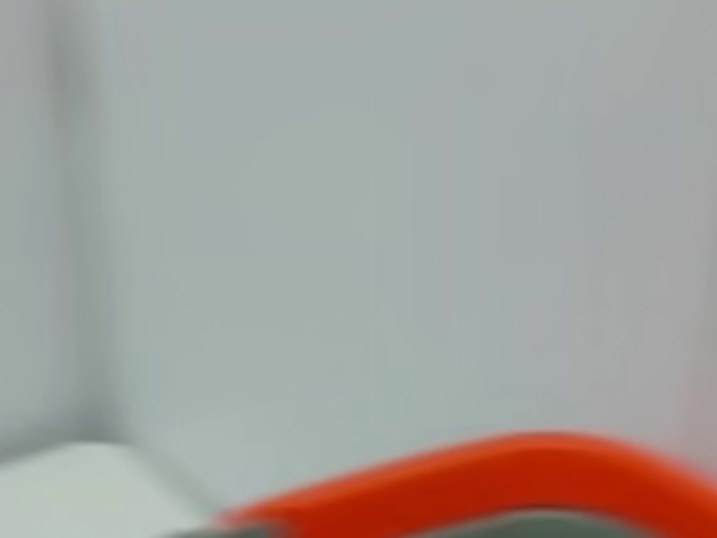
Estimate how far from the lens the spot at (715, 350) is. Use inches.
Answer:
19.1
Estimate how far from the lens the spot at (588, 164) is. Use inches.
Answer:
19.9
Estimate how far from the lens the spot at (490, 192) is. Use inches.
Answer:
21.5
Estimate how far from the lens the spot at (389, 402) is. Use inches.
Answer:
24.9
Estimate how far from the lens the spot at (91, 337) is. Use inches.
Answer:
32.8
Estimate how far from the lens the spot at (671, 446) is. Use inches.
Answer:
20.1
